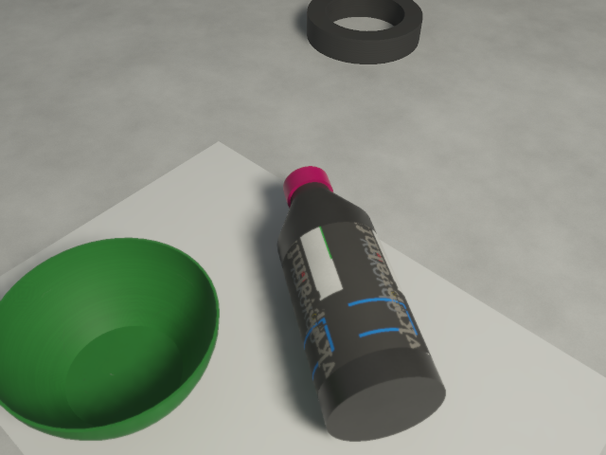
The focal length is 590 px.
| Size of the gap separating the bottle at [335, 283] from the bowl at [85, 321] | 1.6 in |
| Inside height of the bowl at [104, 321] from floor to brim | 1.8 in |
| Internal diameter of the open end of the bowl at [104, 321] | 4.1 in |
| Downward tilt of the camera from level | 46° |
